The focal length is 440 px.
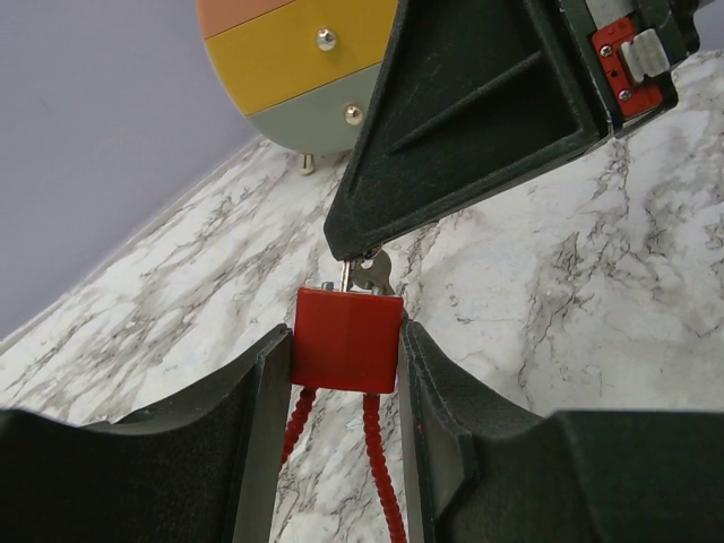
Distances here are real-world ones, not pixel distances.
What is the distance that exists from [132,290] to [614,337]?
46.2 centimetres

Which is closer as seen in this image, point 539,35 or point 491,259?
point 539,35

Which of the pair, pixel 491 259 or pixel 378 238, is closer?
pixel 378 238

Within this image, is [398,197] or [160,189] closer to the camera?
[398,197]

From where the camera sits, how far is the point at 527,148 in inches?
4.45

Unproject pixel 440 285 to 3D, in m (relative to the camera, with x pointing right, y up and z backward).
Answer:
(0.056, -0.006, -0.332)

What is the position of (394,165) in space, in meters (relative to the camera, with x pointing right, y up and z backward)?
(0.008, 0.033, -0.131)

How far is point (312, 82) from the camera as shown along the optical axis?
455 millimetres

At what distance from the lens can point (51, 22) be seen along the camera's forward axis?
483 mm

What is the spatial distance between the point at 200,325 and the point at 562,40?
36.7cm

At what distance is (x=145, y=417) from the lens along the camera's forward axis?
70 millimetres

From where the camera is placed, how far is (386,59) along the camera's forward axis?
12.3 cm

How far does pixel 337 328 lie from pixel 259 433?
47 mm

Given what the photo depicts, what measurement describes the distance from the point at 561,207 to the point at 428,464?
0.322m

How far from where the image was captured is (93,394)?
377 mm

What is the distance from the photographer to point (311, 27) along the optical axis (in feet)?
1.392

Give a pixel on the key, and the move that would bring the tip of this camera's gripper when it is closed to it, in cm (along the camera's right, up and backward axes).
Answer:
[369, 272], offset (0.8, 2.0, -0.6)

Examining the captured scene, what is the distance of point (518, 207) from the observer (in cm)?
36.7
